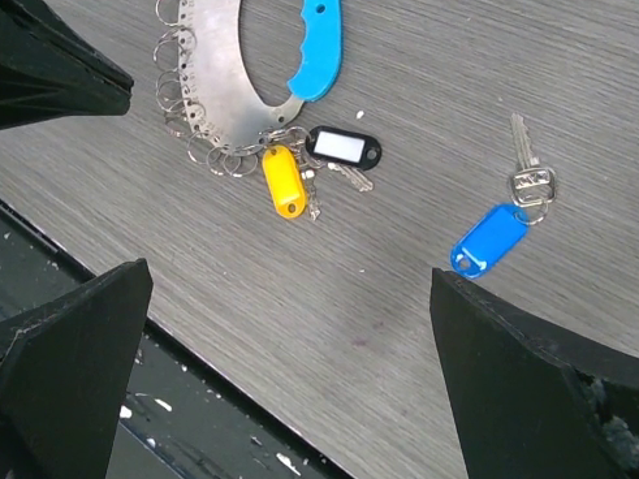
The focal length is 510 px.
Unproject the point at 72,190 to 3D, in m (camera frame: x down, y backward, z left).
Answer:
(-0.038, -0.384, 0.192)

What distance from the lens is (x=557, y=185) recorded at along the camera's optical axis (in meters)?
0.279

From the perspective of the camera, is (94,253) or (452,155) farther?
(94,253)

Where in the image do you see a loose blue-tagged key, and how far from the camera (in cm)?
[489,240], 28.4 cm

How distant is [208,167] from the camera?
1.138 ft

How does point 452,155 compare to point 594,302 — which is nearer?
point 594,302

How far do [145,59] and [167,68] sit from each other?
0.022 m

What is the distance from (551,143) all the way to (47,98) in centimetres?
25.9

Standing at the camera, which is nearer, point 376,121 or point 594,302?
point 594,302

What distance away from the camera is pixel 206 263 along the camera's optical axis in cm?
34.3

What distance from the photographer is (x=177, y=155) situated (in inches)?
14.01

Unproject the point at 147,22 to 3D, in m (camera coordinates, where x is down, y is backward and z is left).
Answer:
(-0.164, -0.372, 0.130)

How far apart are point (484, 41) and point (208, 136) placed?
0.186 metres

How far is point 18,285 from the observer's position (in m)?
0.392

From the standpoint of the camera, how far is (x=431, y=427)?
29.2 centimetres

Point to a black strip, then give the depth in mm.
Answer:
(204, 430), 334 mm

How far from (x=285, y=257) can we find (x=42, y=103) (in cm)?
16.3

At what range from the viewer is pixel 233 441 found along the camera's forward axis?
32.7cm

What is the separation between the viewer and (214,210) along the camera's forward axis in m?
0.344
